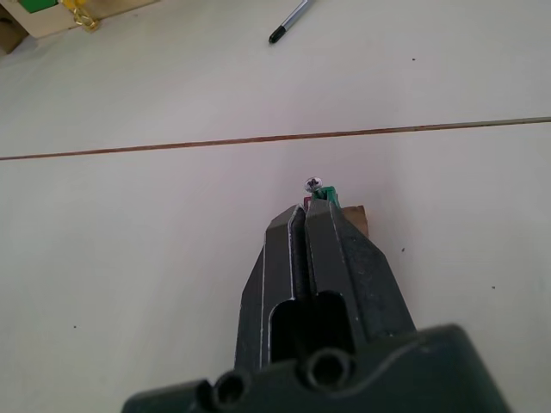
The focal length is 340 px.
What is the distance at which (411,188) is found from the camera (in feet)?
0.389

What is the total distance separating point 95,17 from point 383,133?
376 millimetres

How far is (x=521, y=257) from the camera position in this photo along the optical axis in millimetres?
100

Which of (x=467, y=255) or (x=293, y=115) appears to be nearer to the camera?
(x=467, y=255)

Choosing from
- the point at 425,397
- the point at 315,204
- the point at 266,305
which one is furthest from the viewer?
the point at 315,204

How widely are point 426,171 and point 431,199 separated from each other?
0.040 feet

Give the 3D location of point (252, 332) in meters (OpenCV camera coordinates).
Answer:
(-0.004, 0.024, 0.063)

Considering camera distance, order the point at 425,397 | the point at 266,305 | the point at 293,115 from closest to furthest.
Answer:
1. the point at 425,397
2. the point at 266,305
3. the point at 293,115

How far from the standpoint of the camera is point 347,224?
79mm

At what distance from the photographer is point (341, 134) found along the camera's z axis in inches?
5.75

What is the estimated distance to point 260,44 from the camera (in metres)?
0.211

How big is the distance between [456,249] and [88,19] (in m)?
0.424

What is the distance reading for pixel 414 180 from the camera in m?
0.120

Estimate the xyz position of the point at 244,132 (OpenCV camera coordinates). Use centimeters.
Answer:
(-1.6, -3.6, 17.1)

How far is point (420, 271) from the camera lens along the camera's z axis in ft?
0.335

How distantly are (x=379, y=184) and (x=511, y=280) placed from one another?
5.0 centimetres

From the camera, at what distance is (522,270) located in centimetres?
9.7

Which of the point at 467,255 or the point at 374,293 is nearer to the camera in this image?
the point at 374,293

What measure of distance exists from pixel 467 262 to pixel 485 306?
0.013 m

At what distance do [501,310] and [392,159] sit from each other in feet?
0.202

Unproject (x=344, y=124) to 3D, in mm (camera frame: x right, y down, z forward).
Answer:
(30, -35, 148)

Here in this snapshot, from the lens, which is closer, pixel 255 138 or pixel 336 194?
pixel 336 194

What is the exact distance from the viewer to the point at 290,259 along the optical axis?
73mm
